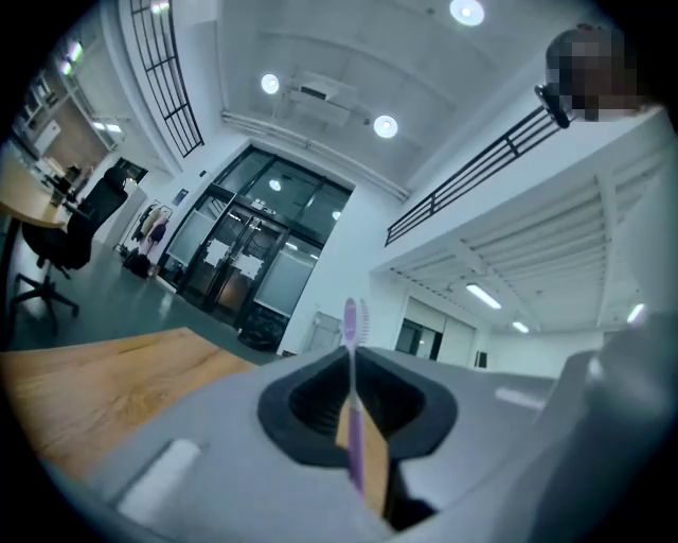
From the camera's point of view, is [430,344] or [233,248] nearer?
[233,248]

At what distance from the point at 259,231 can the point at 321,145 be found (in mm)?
2456

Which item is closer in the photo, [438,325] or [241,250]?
[241,250]

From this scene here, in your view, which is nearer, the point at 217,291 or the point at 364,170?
the point at 217,291

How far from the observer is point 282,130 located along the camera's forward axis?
117.97 inches

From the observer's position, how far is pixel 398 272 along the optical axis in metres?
3.44

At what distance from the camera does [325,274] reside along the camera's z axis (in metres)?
3.03

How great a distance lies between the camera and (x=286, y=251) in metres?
3.20

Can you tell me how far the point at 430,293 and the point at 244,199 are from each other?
489.2cm

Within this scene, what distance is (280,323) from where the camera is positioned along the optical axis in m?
2.65

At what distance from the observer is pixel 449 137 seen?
224.5 centimetres

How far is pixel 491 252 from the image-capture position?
171.5 cm

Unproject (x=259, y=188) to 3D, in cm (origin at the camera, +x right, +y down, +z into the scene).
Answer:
(-204.8, -198.3, 335.0)

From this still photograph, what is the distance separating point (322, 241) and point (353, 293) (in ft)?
4.21

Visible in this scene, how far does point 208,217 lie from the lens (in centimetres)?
279.6

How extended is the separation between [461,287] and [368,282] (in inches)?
78.34

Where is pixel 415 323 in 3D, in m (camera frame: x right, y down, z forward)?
(1.815, 1.359, 3.714)
